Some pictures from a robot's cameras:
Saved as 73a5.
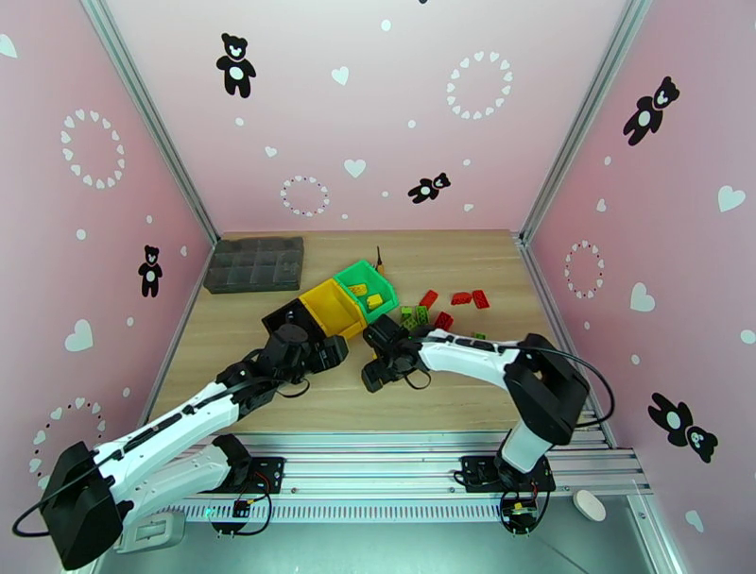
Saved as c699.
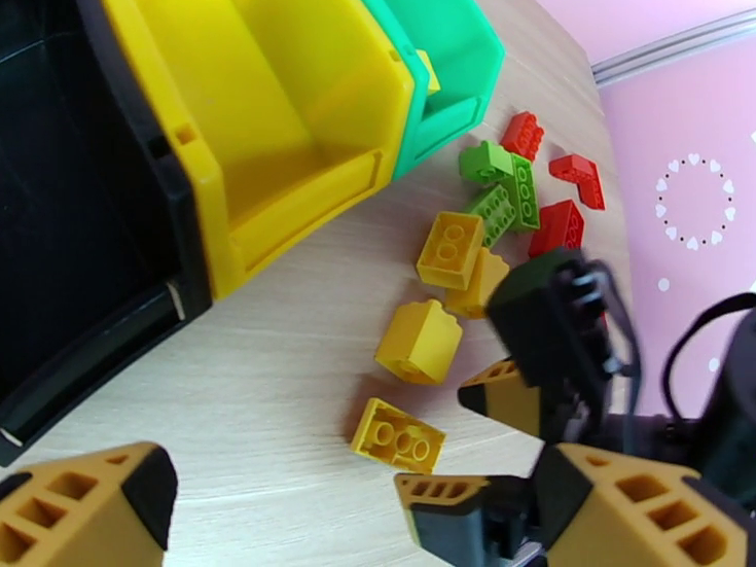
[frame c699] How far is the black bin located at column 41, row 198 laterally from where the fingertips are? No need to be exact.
Left by 14 cm.
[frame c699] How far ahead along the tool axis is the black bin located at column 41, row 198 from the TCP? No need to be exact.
9 cm.
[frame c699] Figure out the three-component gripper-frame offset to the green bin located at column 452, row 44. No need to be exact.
Right by 7 cm, then up by 10 cm, then forward by 26 cm.
